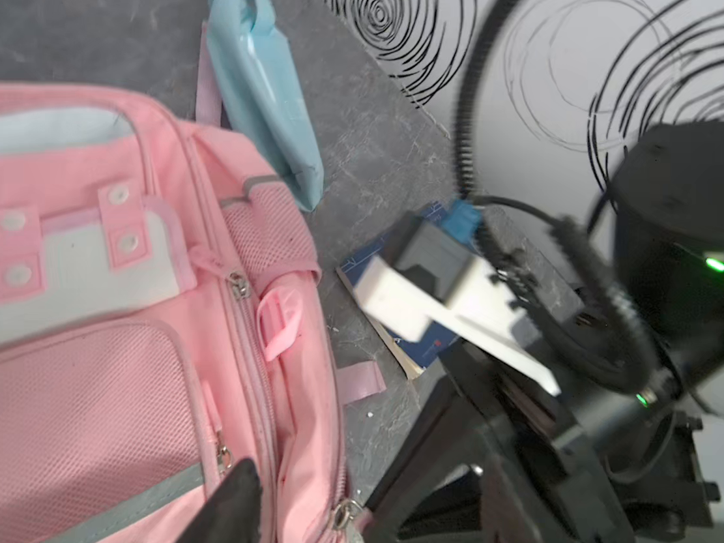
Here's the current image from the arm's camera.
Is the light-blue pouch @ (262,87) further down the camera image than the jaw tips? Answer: No.
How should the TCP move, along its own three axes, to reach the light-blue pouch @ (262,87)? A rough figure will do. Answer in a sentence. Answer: Head 0.11 m left, 0.01 m up and 0.40 m forward.
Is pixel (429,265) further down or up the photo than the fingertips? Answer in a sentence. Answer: Pixel (429,265) is further up in the photo.
